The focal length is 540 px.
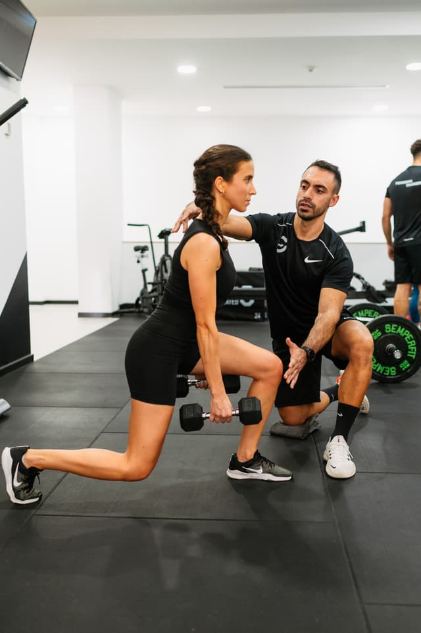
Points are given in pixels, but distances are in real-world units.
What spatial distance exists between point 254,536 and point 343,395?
31.6 inches

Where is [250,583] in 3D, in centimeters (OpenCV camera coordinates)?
(10, 67, 136)

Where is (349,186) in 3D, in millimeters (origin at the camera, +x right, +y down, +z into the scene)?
(2111, -1972, 8172)

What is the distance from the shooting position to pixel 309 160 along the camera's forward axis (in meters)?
8.16

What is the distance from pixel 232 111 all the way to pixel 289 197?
1513 mm

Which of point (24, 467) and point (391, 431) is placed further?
point (391, 431)

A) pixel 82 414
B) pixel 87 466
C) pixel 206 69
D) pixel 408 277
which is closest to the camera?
pixel 87 466

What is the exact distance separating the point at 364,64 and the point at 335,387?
4.33 metres

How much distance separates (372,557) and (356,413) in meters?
0.77

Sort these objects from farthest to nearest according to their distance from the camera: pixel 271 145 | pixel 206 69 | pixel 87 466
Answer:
pixel 271 145 > pixel 206 69 > pixel 87 466

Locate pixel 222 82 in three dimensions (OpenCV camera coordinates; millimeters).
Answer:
(142, -2723, 6270)

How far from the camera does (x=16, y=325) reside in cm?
388

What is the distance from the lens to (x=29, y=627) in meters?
1.20

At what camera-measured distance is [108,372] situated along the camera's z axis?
386 cm

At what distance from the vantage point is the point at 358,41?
4.93 meters

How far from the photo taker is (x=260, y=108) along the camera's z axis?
7547 mm

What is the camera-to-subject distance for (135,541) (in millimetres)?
1564

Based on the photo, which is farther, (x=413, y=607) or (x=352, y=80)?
(x=352, y=80)

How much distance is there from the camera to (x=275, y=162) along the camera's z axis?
26.8 feet

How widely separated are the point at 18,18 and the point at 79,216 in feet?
11.9

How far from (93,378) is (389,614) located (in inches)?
106

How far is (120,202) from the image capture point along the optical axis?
7.21 meters

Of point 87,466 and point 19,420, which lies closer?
point 87,466
